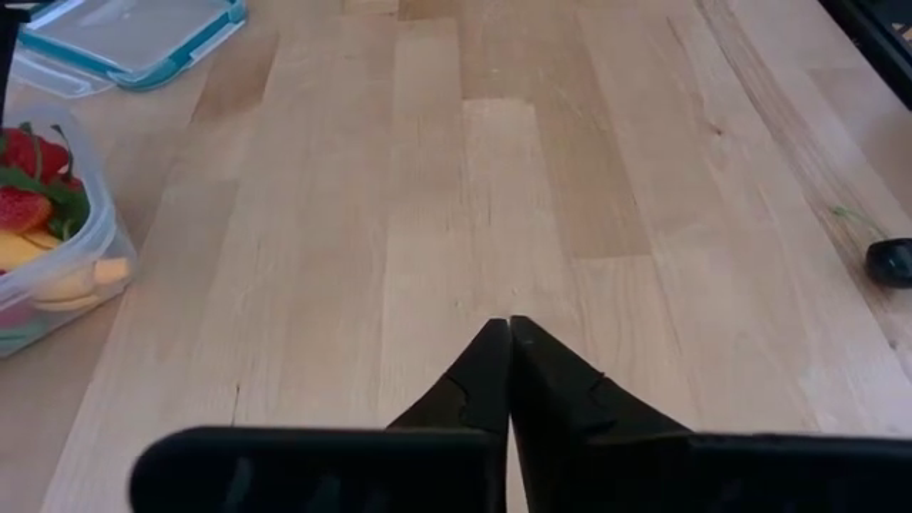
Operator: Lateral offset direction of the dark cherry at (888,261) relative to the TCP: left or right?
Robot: For the dark cherry at (888,261), it's right.
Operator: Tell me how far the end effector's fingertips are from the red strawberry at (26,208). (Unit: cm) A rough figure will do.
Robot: Something like 25 centimetres.
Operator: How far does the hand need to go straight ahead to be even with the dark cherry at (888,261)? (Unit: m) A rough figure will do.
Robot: It's 0.11 metres.
